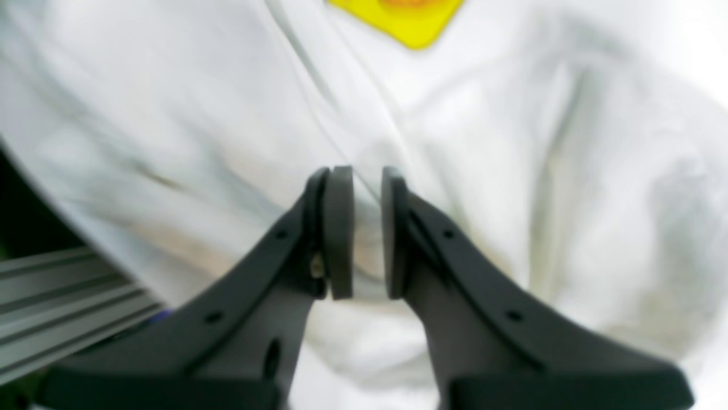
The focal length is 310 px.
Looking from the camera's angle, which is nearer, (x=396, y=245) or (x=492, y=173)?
(x=396, y=245)

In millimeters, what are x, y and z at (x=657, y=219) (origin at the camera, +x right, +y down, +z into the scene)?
(139, 7, 146)

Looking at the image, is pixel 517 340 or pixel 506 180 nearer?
pixel 517 340

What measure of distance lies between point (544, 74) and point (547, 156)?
0.132ft

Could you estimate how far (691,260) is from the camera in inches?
5.68

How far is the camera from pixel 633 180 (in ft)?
0.482

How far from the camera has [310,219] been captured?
9.3cm

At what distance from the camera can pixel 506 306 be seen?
0.060 m

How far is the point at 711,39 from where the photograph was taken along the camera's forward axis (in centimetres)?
13.9

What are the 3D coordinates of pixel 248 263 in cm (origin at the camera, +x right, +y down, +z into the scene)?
(-2.8, 1.4, 7.4)

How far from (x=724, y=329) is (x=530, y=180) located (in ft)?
0.375

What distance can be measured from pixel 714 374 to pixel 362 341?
17.9 cm

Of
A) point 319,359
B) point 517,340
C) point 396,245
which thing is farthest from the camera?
point 319,359

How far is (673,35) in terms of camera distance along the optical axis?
142 millimetres

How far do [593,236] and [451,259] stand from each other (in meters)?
0.121

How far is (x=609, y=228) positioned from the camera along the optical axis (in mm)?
151

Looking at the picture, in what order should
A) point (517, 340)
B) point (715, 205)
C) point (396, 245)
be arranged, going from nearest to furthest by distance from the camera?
1. point (517, 340)
2. point (396, 245)
3. point (715, 205)

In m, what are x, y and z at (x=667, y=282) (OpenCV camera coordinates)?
(0.145, 0.037, 0.147)

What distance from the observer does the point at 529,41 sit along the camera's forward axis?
6.04 inches

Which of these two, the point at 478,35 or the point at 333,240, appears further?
the point at 478,35

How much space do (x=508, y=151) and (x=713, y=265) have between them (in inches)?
4.20

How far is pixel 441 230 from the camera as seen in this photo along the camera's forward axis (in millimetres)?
85

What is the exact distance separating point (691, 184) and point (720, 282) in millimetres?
48
